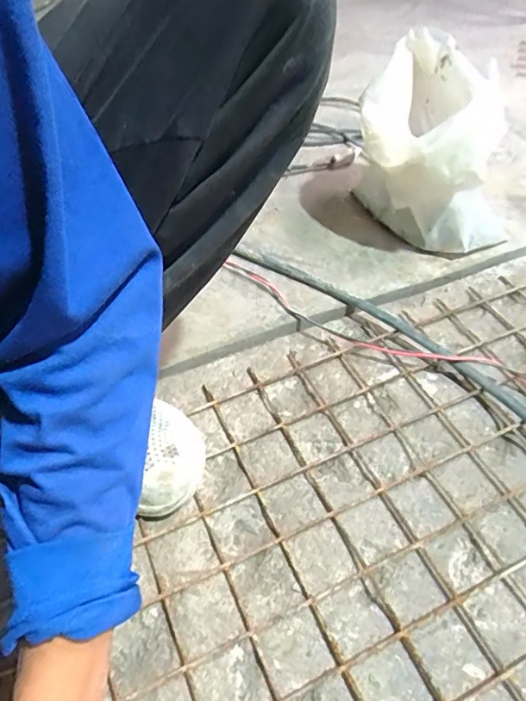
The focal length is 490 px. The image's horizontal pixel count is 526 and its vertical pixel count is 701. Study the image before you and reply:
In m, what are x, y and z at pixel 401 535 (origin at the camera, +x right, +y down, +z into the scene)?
(0.127, 0.170, 0.455)

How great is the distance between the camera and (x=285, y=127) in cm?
32.2

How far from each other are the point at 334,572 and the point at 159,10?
0.429 meters

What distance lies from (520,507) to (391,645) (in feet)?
0.598

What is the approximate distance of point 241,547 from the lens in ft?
1.484

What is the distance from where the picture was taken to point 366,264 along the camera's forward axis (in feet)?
2.277

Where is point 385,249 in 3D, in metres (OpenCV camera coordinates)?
(0.179, -0.147, 0.718)

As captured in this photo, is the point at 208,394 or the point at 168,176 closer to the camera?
the point at 168,176

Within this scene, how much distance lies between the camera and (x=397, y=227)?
72.5 centimetres

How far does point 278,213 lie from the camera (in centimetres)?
76.8

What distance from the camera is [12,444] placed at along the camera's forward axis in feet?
0.855

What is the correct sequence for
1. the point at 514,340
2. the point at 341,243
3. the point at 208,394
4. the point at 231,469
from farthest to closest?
the point at 341,243 → the point at 514,340 → the point at 208,394 → the point at 231,469

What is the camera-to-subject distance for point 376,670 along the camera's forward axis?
1.261 feet

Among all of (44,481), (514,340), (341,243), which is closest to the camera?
(44,481)

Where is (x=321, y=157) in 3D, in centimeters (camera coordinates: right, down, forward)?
(10.4, -34.5, 87.9)

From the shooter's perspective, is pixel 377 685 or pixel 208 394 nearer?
pixel 377 685

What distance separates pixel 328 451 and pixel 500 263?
0.409 metres

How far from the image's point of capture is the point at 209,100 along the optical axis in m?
0.270

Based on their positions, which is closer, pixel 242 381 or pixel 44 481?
pixel 44 481

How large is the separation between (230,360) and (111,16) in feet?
1.263

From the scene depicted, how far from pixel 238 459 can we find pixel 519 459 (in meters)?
0.290

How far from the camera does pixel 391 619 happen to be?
40.7 cm

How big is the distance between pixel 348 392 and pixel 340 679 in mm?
275
